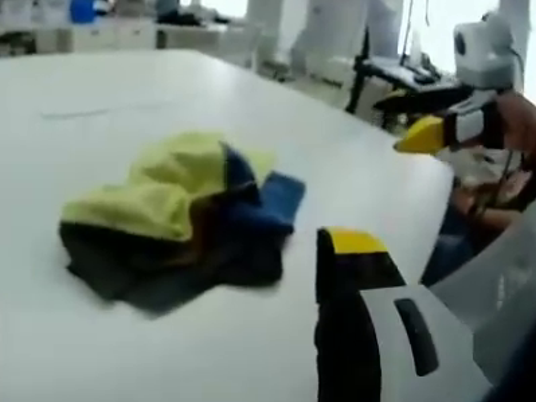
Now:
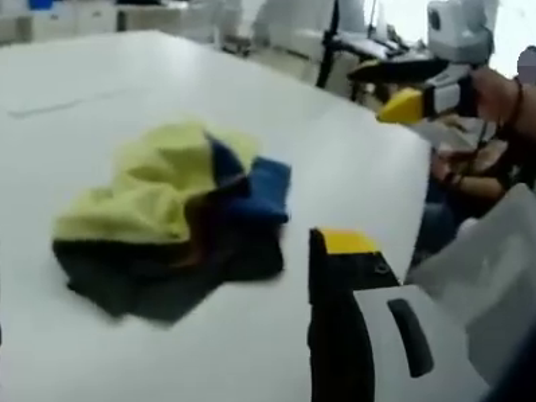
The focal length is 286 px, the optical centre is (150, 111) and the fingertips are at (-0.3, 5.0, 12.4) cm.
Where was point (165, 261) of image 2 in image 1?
[162, 258]
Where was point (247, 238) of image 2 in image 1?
[248, 245]
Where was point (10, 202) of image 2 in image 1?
[26, 199]
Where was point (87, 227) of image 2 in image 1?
[94, 213]
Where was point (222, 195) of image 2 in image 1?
[229, 199]
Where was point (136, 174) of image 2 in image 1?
[149, 173]
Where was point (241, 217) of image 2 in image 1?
[245, 223]
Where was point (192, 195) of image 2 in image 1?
[200, 196]
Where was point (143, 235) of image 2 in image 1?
[145, 229]
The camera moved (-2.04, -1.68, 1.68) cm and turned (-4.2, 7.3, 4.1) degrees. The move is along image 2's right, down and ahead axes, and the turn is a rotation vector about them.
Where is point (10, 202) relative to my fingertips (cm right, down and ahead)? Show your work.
In image 1: (26, 199)
Lens distortion: too large to triangulate
Depth ≈ 27.6 cm
Right of the camera ≈ -15.4 cm
Down from the camera ≈ 10.0 cm
From the fingertips = (right, down, depth) − fingertips = (-15.4, 10.0, 27.6) − (-0.3, 5.0, 12.4) = (-15.1, 5.0, 15.2) cm
If I closed now, would that point be between the fingertips? no
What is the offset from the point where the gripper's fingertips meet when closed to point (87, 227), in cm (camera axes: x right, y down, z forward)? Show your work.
In image 1: (94, 213)
Lens distortion: too large to triangulate
Depth ≈ 20.0 cm
Right of the camera ≈ -4.7 cm
Down from the camera ≈ 8.8 cm
From the fingertips = (right, down, depth) − fingertips = (-4.7, 8.8, 20.0) − (-0.3, 5.0, 12.4) = (-4.4, 3.8, 7.6) cm
If I closed now, would that point be between the fingertips? no
